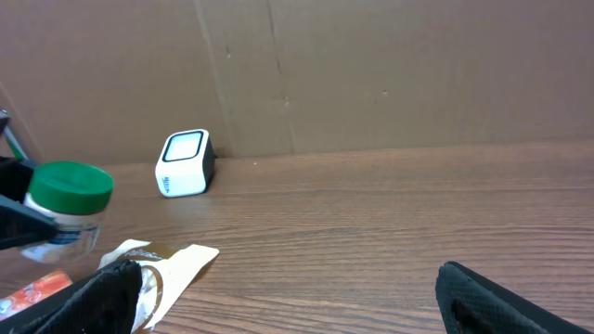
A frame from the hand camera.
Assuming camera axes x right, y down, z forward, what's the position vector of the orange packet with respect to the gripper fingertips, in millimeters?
-286, 104, 261
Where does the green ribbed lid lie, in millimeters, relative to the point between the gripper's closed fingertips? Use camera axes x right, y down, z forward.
-209, -15, 185
